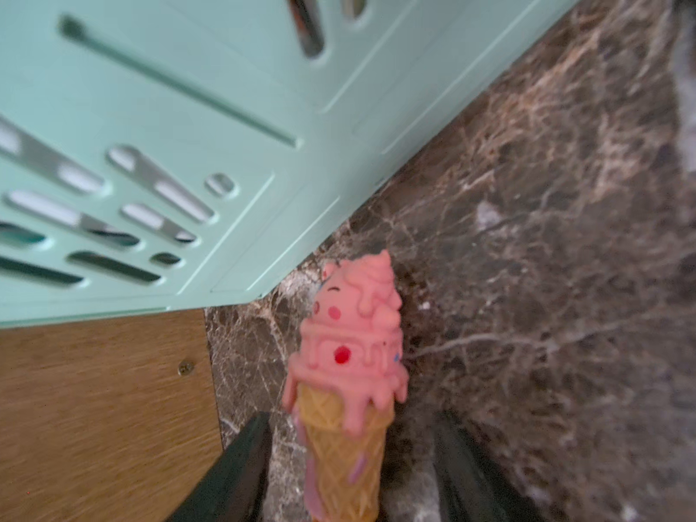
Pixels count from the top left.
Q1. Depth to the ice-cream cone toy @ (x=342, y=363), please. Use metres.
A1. 0.081 metres.

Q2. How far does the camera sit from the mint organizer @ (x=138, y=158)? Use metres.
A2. 0.059 metres.

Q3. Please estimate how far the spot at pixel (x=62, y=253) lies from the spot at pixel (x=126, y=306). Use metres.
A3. 0.034 metres.

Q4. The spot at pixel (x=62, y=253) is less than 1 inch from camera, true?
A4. No.

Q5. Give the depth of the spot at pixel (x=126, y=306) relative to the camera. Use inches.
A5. 3.9 inches.

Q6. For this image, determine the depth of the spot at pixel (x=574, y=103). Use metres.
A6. 0.080 metres.

